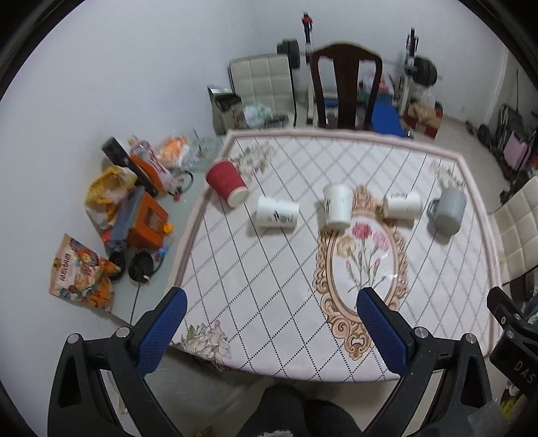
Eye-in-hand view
Which horizontal direction does the grey mug take toward the white paper cup near (339, 195) in this image, right or left?
a. right
b. left

b. left

Horizontally in the photo, is the path from the grey mug to the red paper cup near (223, 178) to the right or to the left?
a. right
b. left

b. left

Can you confirm whether the white paper cup near (339, 195) is wider than 50 mm?
a. Yes
b. No

a. Yes

Can you confirm whether the red paper cup near (223, 178) is narrower than 100 mm?
a. Yes
b. No

a. Yes

